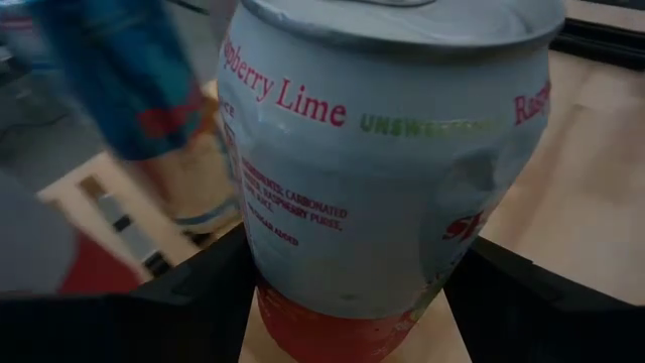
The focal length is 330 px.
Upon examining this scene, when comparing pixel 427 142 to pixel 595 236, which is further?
pixel 595 236

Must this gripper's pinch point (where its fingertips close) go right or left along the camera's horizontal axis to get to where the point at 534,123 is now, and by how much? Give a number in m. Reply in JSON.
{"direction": "right", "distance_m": 0.025}

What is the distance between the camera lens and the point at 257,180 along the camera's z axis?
0.200 feet

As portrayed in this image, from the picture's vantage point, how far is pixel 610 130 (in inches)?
16.40

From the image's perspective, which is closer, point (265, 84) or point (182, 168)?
point (265, 84)

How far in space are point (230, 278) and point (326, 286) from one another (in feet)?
0.072

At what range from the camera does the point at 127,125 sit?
12.4 cm

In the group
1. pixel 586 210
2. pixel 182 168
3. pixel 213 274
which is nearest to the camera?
pixel 213 274

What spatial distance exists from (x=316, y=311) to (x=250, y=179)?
39mm

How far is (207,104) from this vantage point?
0.145 m

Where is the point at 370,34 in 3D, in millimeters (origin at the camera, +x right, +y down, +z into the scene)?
(6, -20, 44)

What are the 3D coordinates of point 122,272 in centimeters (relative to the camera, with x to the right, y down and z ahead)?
(-9.4, 4.1, 15.0)

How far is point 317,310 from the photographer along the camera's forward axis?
0.080 meters

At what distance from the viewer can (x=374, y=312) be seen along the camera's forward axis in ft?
0.257

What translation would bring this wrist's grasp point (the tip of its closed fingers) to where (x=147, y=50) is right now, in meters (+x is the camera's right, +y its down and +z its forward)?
(-0.072, -0.066, 0.004)

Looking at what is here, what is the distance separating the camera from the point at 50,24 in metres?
0.095

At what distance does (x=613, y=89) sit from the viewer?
1.519 ft

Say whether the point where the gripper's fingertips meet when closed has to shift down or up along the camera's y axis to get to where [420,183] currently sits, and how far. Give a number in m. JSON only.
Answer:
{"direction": "up", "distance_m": 0.019}

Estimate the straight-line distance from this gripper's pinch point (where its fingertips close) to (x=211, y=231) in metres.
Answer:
0.104

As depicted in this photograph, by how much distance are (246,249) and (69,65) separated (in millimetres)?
85

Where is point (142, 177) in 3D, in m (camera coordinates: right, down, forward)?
(-0.083, -0.003, 0.148)

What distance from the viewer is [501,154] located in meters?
0.052

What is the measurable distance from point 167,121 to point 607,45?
0.653 m

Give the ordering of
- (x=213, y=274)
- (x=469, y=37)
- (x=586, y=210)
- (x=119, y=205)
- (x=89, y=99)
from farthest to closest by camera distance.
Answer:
(x=586, y=210) > (x=119, y=205) > (x=89, y=99) > (x=213, y=274) > (x=469, y=37)

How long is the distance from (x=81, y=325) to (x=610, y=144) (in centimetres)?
53.5

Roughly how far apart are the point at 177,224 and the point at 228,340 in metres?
0.120
